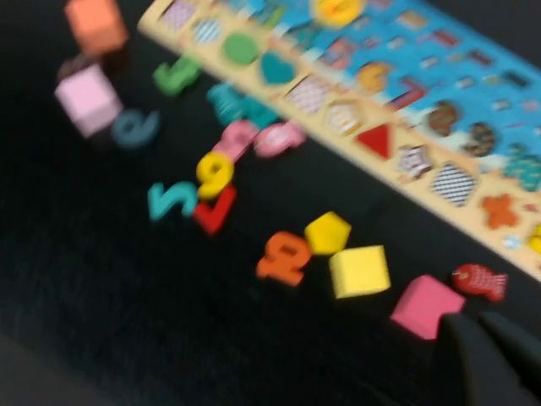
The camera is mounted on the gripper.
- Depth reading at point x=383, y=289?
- 47.1 centimeters.
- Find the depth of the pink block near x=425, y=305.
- 43.6 centimeters.
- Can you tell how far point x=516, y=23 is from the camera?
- 56.1 centimeters.
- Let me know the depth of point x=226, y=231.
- 47.1 centimeters.
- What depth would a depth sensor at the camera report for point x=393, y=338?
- 45.5 centimeters.
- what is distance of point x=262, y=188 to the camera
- 49.3 centimeters.
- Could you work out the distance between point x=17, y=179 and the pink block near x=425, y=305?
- 38.0 centimeters.
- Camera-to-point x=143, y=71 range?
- 51.5 centimeters.
